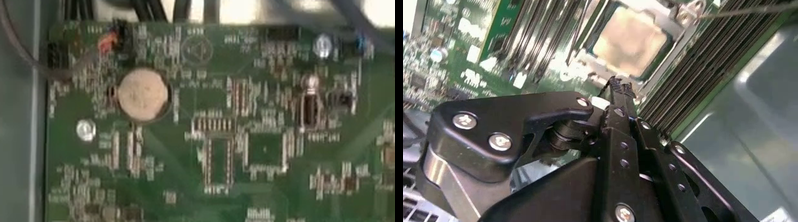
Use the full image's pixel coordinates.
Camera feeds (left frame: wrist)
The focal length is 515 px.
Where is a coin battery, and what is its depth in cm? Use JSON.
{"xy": [143, 92], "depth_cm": 20.0}
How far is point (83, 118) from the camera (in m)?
0.206
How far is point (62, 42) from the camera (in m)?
0.205
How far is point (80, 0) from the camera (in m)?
0.220
